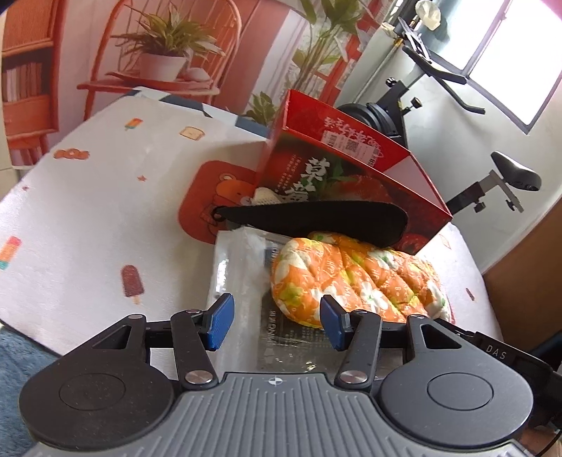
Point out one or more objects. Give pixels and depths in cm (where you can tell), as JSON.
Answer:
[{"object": "exercise bike", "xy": [393, 101], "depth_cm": 102.0}, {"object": "box", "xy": [352, 168], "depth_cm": 32.2}, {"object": "white patterned table mat", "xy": [88, 210], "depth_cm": 25.9}, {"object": "mitt", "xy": [354, 277], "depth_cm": 22.8}, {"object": "packet", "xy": [239, 274]}]

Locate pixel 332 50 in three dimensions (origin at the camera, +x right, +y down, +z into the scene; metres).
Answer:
(0.208, -0.689, 0.773)

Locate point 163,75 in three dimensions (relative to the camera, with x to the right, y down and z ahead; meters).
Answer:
(-0.335, -0.482, 0.623)

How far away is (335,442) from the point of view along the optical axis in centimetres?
3.9

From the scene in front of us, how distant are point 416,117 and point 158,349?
1532 mm

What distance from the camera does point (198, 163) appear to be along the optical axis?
0.397 m

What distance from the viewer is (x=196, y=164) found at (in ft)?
1.295

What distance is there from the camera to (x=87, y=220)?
25.2 cm

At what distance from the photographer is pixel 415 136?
4.019 feet

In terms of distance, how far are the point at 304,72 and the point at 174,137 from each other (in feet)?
2.137

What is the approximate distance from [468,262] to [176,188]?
72.8 centimetres

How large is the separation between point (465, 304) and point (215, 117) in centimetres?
69.6

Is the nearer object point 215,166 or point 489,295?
point 215,166

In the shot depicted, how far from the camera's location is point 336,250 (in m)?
0.248

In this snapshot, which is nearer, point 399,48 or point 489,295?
point 489,295

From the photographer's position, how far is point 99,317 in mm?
196

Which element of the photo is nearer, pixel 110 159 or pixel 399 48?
pixel 110 159

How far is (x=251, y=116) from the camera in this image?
0.899 m
